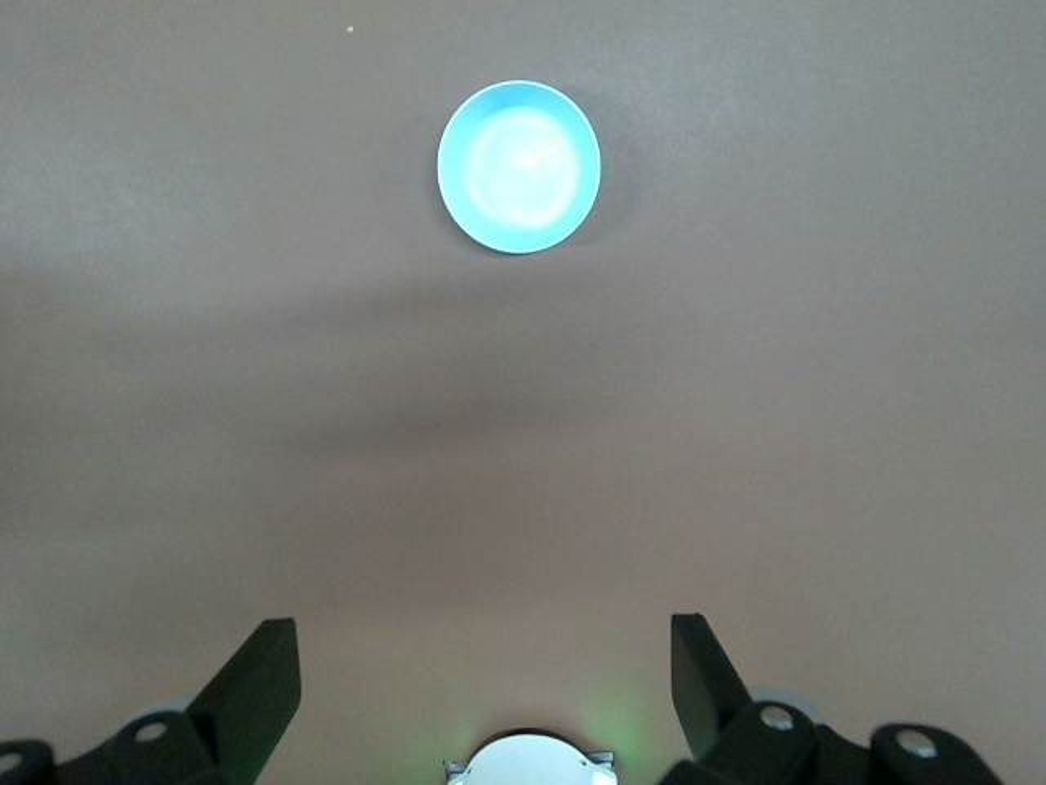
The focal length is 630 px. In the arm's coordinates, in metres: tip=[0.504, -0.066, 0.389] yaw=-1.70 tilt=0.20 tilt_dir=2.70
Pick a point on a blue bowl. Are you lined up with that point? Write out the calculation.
Blue bowl: at (517, 164)
Going straight down, the gripper lands at: (537, 324)
Offset right in the image ≈ -0.015 m
Offset up in the image ≈ 0.129 m
Image right, in the arm's axes = (cos(yaw), sin(yaw)) = (cos(-1.70), sin(-1.70)) = (-0.129, -0.992)
Image up, in the arm's axes = (-sin(yaw), cos(yaw)) = (0.992, -0.129)
Move = offset right · image right + offset up · image up = -0.015 · (-0.129, -0.992) + 0.129 · (0.992, -0.129) = (0.130, -0.002) m
Target = tip + move = (0.504, -0.066) + (0.130, -0.002) = (0.634, -0.068) m
Length of the move = √(0.130² + (-0.002)²) = 0.130 m
Lined up (within 0.02 m)? 0.130 ≥ 0.02, so no
